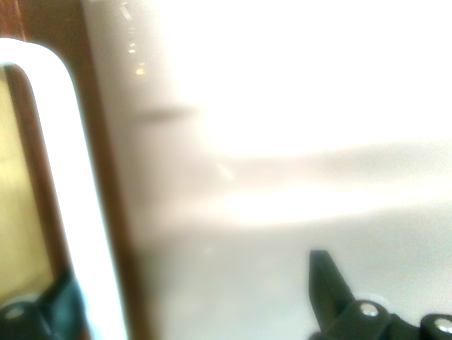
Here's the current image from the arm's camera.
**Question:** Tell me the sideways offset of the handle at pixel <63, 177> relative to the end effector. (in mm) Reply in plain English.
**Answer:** Something like 48 mm to the left.

